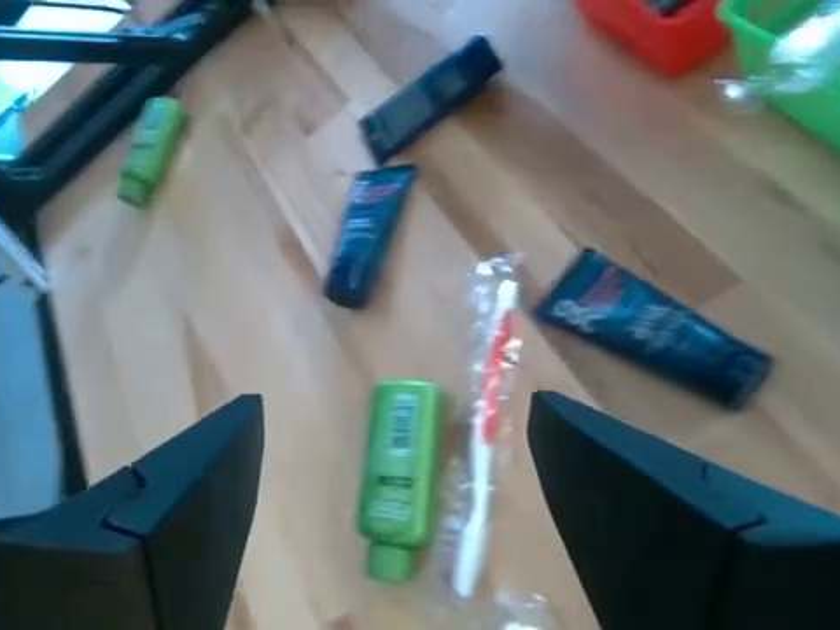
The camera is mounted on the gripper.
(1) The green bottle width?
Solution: The true width of the green bottle is 0.04 metres.
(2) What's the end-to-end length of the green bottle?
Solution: In the real world, the longest dimension of the green bottle is about 0.10 metres.
